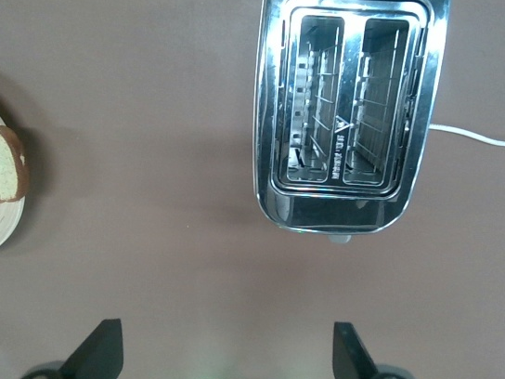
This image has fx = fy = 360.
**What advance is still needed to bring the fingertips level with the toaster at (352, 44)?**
Approximately 151 millimeters

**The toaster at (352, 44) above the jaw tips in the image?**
Yes

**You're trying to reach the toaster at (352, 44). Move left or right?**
Right

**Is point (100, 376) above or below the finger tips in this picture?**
Below

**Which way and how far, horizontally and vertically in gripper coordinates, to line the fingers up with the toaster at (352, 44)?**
Right by 93 millimeters and up by 171 millimeters

